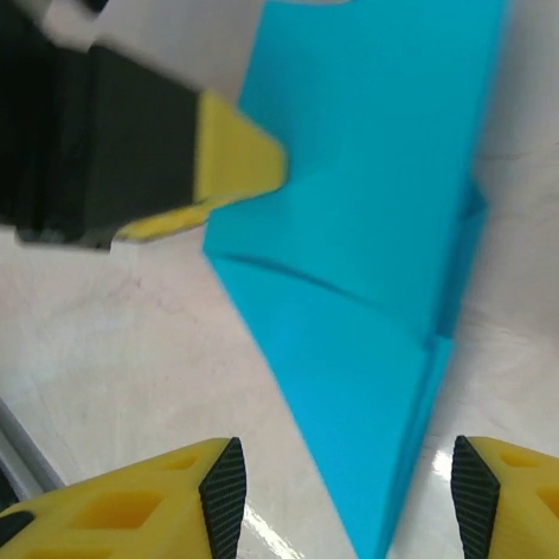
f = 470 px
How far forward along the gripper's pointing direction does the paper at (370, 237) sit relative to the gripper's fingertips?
83 millimeters
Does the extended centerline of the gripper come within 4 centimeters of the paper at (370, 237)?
yep
